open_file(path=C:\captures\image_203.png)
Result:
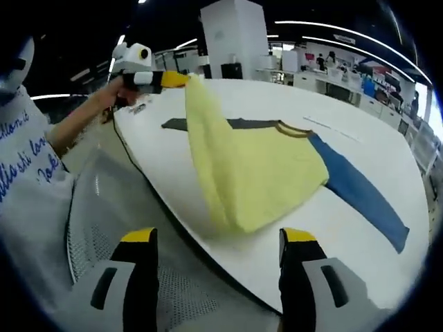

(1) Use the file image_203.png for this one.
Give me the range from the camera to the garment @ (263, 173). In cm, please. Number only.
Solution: 29.6
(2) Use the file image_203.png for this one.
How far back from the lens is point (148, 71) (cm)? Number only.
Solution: 18.3
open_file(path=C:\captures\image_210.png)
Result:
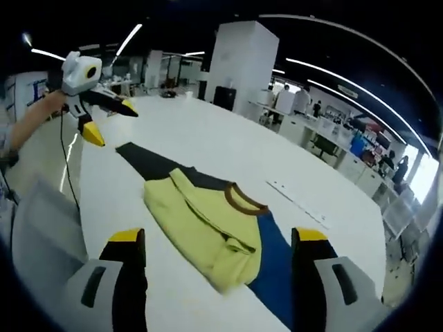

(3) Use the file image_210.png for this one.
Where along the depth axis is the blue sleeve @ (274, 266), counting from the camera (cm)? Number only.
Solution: 24.9
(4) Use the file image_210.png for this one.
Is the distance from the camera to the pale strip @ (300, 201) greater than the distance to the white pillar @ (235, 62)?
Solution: nope
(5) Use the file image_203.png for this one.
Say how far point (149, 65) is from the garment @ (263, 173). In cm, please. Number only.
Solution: 33.5
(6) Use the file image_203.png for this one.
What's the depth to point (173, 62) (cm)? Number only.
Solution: 502.1
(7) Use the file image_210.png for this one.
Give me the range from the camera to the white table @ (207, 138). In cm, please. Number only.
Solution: 71.1
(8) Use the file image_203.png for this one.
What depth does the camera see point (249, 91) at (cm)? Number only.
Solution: 86.7
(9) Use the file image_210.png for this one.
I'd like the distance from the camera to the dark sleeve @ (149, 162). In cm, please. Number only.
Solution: 46.4
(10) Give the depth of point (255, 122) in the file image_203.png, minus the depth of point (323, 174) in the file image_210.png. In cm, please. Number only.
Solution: -15.7
